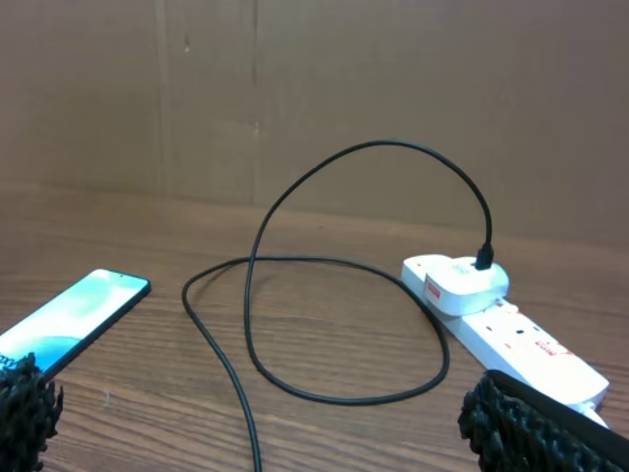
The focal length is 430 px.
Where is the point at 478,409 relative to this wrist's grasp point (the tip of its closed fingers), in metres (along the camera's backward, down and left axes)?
(-0.004, 0.004, -0.047)

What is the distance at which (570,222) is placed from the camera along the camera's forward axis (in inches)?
23.57

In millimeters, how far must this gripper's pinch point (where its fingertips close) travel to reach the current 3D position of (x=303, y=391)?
249

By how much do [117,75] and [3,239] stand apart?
0.921 feet

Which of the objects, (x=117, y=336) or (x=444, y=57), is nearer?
(x=117, y=336)

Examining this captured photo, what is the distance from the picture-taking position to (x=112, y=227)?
0.56m

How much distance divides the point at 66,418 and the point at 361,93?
485mm

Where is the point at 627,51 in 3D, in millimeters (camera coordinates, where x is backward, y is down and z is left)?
(-514, -208, -350)

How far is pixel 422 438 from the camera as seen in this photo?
11.95 inches

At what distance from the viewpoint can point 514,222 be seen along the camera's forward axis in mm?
608

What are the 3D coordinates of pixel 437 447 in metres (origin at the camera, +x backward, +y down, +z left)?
(-0.298, 0.144, -0.082)

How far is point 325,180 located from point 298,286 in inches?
8.29

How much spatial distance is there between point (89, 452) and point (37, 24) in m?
0.61

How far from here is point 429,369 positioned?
1.200 ft

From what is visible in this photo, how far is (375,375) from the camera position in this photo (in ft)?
1.16

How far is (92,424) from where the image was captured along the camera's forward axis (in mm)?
286

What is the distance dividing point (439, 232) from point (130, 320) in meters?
0.41

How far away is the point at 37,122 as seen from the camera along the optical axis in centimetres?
64.6

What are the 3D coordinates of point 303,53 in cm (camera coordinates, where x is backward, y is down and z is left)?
(-55.5, -23.9, 1.6)

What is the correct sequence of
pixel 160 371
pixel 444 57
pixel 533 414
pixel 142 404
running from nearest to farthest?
1. pixel 533 414
2. pixel 142 404
3. pixel 160 371
4. pixel 444 57

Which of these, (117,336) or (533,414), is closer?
(533,414)

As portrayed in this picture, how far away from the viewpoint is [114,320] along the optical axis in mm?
382

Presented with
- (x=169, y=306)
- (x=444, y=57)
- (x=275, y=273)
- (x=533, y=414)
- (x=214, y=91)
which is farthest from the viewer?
(x=214, y=91)

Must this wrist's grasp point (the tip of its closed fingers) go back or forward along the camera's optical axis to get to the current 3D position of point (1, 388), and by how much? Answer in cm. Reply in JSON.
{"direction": "back", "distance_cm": 2.2}

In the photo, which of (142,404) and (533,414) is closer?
(533,414)

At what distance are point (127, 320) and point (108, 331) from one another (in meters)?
0.02

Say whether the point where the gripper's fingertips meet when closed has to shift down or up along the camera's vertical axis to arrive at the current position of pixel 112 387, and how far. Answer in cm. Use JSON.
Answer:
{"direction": "down", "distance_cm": 8.4}
